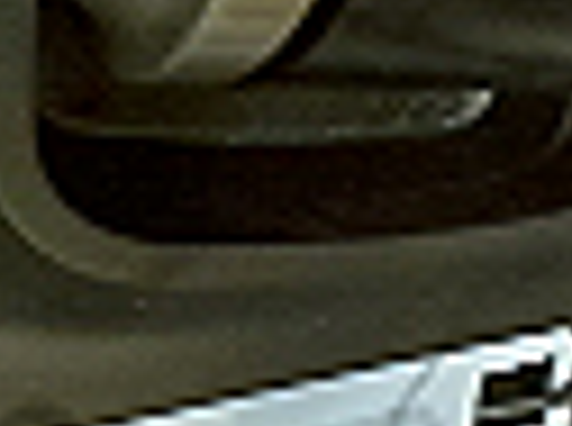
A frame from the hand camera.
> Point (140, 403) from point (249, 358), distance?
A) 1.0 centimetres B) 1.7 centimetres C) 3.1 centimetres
C)
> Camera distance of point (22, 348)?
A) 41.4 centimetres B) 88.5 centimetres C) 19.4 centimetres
C)
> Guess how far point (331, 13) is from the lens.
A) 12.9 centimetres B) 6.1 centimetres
A)
